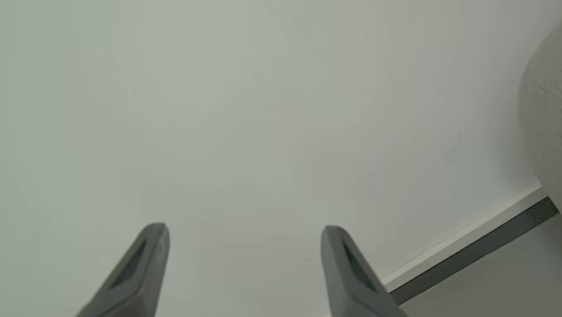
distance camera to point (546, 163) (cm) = 38.9
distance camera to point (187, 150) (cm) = 58.6
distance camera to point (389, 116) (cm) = 56.9
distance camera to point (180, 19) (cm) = 50.9
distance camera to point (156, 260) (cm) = 9.2
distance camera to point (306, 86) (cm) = 54.8
